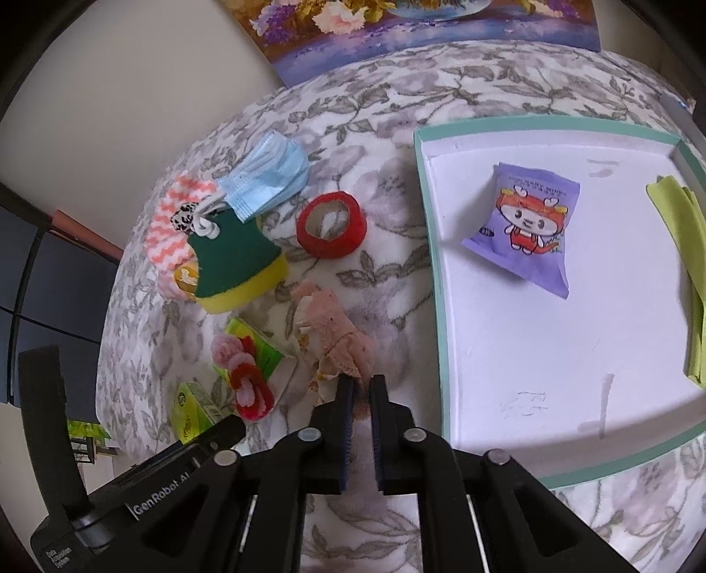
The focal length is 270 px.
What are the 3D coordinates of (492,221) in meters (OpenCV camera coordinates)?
(0.070, -0.046, 0.124)

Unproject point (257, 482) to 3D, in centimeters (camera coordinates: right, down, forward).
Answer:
(-2.9, 5.0, 6.3)

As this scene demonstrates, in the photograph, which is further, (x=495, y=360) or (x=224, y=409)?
(x=224, y=409)

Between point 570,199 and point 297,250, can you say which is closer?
point 570,199

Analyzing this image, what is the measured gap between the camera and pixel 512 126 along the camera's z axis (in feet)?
0.477

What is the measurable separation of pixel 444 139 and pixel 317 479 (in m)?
0.222

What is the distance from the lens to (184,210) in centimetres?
21.9

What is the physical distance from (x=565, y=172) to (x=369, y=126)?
192 millimetres

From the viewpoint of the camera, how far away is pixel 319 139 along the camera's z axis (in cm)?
26.0

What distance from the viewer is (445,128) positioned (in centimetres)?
16.2

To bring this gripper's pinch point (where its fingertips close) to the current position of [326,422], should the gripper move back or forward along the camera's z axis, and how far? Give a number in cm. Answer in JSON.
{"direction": "back", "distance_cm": 3.9}

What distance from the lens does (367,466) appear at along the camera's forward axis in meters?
0.146

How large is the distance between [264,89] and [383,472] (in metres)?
0.662

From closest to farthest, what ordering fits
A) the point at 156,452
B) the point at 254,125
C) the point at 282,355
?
1. the point at 282,355
2. the point at 156,452
3. the point at 254,125

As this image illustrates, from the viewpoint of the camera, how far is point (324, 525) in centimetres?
14.1

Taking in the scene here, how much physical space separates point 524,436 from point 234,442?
0.590ft

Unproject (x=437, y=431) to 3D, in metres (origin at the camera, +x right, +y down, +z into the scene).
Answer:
(0.045, 0.068, 0.138)

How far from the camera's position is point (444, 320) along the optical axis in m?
0.132

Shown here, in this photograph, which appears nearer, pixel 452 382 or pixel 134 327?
pixel 452 382

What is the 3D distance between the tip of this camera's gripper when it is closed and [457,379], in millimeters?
56

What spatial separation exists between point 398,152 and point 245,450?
0.931 feet

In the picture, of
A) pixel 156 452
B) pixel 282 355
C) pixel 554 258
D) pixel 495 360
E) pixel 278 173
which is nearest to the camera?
pixel 554 258

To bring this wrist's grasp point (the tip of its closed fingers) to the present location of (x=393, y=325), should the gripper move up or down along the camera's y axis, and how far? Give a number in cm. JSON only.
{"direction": "up", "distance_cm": 2.7}

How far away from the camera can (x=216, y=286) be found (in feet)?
0.597

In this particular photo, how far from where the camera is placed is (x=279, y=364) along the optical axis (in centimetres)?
16.9

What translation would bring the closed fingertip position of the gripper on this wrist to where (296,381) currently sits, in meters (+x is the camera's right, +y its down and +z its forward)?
(-0.044, 0.014, 0.054)

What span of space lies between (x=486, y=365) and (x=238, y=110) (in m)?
0.679
